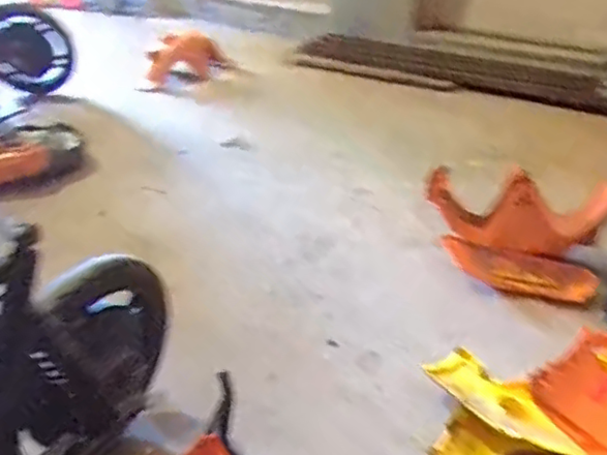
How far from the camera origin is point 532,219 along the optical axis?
1.549 meters

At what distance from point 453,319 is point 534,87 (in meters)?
1.273

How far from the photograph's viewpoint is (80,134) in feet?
6.335

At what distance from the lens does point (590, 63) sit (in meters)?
2.649

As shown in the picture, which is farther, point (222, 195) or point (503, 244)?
point (222, 195)

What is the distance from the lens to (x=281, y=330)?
126.1 cm

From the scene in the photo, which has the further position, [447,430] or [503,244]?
[503,244]

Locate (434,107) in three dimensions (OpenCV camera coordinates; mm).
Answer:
(469, -432, 2379)

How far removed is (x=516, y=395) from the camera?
3.748ft

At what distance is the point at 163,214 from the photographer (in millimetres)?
1796

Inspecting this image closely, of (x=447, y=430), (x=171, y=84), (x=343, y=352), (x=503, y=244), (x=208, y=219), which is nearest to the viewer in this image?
(x=447, y=430)

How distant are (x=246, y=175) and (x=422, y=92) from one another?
0.842 m

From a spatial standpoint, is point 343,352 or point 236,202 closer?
point 343,352

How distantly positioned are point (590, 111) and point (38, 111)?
1946mm

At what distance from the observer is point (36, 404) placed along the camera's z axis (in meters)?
0.905

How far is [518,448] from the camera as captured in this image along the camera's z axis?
1.064 meters

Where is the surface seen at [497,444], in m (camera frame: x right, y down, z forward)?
(0.311, 0.347, 1.071)

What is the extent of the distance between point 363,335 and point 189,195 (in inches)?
30.47

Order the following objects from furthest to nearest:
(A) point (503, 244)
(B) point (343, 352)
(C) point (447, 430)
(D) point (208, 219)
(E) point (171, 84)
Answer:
1. (E) point (171, 84)
2. (D) point (208, 219)
3. (A) point (503, 244)
4. (B) point (343, 352)
5. (C) point (447, 430)

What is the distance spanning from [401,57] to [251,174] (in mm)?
811

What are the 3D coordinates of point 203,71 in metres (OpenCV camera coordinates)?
(-0.349, -0.541, 2.262)

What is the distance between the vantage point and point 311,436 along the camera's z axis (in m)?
1.124

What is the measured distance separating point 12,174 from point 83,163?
0.772ft
